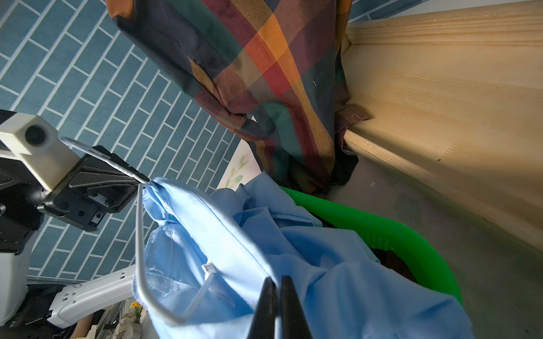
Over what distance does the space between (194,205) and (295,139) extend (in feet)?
0.751

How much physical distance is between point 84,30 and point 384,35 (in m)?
0.770

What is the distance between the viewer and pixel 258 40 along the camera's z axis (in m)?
0.309

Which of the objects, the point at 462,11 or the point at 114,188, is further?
the point at 462,11

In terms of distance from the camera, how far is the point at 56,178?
0.711 feet

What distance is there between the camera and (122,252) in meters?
0.661

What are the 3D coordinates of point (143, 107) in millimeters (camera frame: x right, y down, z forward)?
(-427, -207, 625)

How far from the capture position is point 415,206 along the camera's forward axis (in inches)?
10.69

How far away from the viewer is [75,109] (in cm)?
53.6

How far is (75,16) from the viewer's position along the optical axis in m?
0.506

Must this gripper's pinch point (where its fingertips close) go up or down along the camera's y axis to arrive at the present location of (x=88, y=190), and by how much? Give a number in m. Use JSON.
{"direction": "up", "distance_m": 0.034}

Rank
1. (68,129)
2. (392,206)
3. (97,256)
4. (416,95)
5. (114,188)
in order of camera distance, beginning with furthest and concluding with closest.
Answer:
(97,256), (68,129), (416,95), (392,206), (114,188)

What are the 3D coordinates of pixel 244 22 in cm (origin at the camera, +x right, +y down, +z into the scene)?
(-4.6, -22.1, 29.5)

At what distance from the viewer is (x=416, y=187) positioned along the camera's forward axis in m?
0.269

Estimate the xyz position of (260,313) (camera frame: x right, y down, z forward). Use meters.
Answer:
(-0.005, 0.047, 0.070)

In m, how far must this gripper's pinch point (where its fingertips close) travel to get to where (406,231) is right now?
0.163

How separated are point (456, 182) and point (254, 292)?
0.288m

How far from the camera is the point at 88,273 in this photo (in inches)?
24.32

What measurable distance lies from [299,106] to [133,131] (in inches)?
22.97

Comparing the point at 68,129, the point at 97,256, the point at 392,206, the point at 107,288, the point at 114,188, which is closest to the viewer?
the point at 114,188

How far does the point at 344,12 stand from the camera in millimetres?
303

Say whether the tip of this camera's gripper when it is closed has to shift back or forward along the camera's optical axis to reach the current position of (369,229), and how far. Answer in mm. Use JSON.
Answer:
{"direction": "forward", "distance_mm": 123}

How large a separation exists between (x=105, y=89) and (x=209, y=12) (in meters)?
0.491

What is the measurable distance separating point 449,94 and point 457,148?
0.094 metres

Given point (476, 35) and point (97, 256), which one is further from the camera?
point (97, 256)

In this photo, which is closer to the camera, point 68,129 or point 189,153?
point 68,129

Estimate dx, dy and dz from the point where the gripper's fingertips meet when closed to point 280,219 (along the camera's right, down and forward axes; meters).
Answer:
(0.008, 0.004, 0.158)
